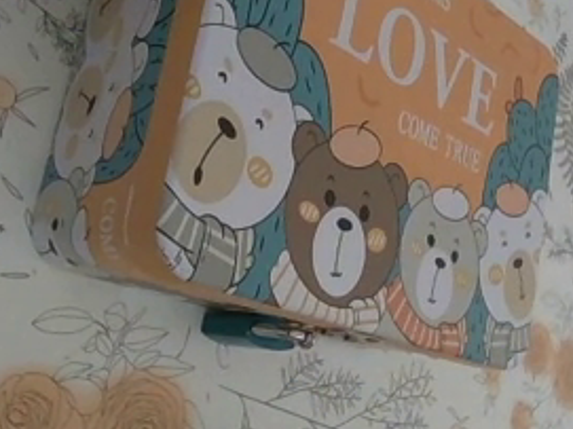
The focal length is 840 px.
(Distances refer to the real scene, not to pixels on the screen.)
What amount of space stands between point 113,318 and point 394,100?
0.117m

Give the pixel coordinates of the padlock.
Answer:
(248,326)

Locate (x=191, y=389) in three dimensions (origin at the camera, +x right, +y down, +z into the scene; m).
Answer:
(-0.034, 0.063, 0.298)

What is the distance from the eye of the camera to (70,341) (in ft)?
0.874

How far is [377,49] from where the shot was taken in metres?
0.261

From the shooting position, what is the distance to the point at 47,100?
0.862ft

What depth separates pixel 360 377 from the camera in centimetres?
36.0

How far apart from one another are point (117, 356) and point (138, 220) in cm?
8.3

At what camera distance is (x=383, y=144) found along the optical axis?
0.262 m

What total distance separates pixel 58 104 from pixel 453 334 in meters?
0.151

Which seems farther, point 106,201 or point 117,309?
point 117,309

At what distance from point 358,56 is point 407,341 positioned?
9.1 cm

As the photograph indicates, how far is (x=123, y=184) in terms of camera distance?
221 mm

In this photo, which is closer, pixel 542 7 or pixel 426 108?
pixel 426 108

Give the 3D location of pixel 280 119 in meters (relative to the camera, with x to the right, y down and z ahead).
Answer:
(-0.002, -0.027, 0.232)

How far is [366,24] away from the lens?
25.8cm

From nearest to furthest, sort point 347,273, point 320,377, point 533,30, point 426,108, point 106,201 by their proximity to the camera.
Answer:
point 106,201
point 347,273
point 426,108
point 320,377
point 533,30

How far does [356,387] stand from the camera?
35.8 centimetres
